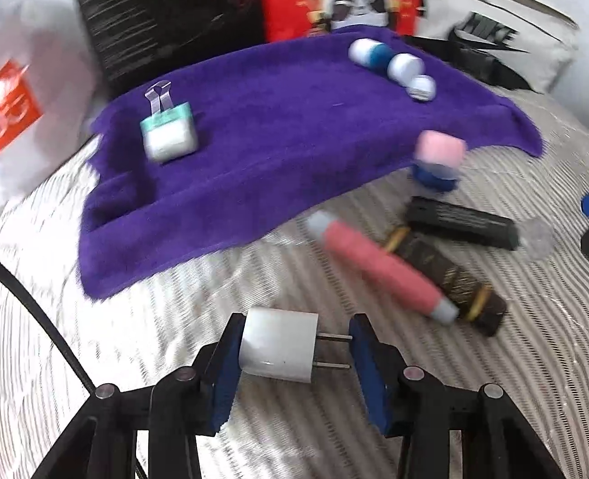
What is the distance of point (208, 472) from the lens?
9.0 centimetres

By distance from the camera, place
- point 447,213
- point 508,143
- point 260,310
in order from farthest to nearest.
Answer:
1. point 508,143
2. point 447,213
3. point 260,310

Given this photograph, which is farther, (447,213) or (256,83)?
(256,83)

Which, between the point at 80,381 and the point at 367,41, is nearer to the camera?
the point at 80,381

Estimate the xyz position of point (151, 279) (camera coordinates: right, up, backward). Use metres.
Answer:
(-0.086, -0.023, -0.150)

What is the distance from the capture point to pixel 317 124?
20.9 centimetres

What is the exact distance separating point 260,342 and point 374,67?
28.8 cm

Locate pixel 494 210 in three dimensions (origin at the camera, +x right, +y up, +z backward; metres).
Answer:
(0.141, 0.022, -0.159)

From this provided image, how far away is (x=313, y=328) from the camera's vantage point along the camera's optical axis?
0.101 meters

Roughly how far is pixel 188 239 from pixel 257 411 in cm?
9.5

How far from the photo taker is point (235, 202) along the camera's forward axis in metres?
0.140

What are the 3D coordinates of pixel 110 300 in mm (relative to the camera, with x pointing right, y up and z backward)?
(-115, -37, -144)

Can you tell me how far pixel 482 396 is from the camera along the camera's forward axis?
0.059 m

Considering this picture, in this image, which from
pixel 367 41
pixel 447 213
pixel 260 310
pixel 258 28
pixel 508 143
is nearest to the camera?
pixel 260 310

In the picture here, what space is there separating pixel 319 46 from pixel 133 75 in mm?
224

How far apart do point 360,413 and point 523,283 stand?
0.126 meters

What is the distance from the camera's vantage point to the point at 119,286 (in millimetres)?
146

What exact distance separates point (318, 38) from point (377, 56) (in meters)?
0.077

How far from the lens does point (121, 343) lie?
128 millimetres

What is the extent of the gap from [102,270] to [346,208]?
153 mm

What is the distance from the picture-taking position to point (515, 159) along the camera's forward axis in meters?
0.186

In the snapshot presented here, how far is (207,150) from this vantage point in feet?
0.659

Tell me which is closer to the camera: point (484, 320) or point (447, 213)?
point (484, 320)
